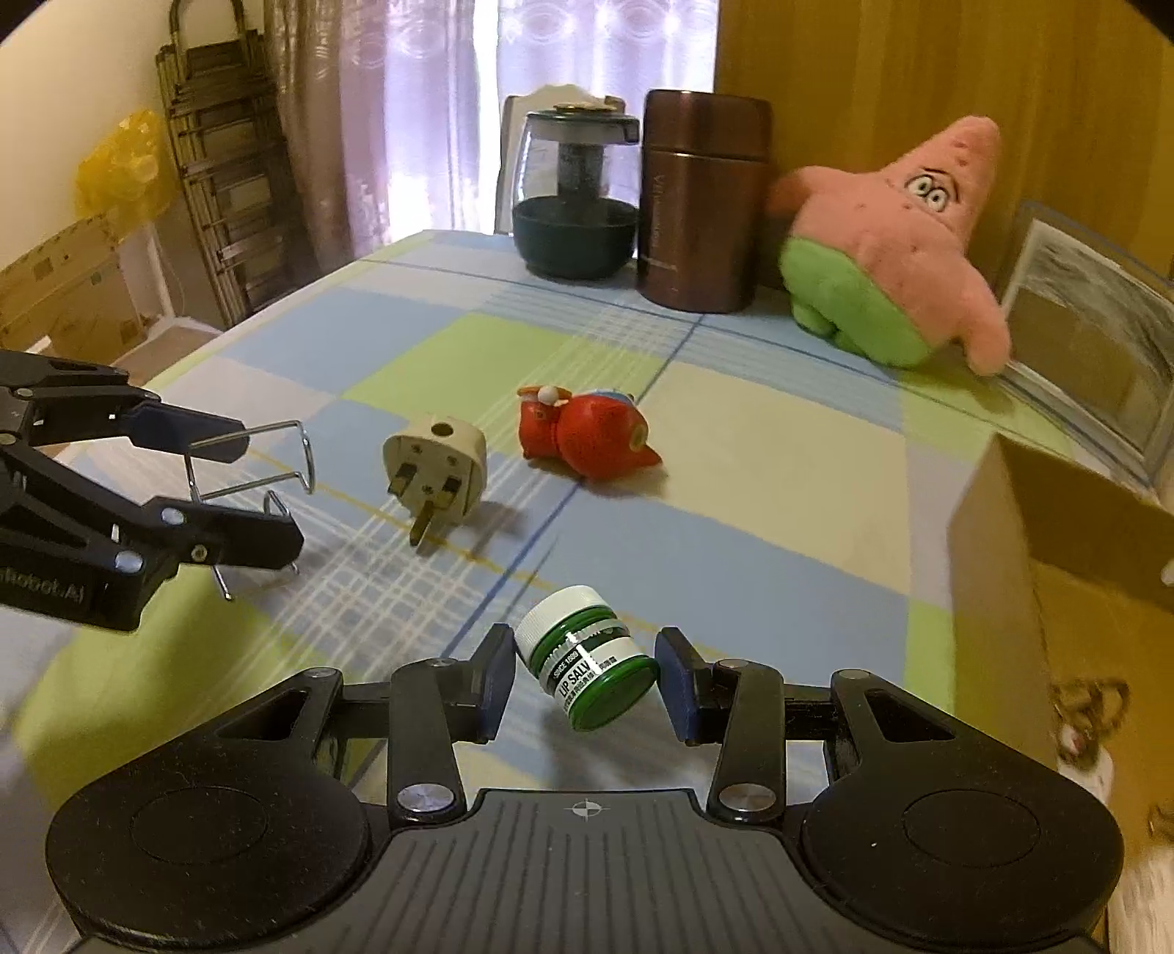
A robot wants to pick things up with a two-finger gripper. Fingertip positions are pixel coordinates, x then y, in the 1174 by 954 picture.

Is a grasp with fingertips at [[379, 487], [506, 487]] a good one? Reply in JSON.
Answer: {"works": true}

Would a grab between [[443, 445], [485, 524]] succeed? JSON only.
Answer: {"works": true}

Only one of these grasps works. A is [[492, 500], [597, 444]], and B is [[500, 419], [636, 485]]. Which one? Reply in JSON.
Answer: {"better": "B", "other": "finger_hits_object"}

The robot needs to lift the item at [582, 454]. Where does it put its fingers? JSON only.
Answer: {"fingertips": [[511, 470], [655, 430]]}

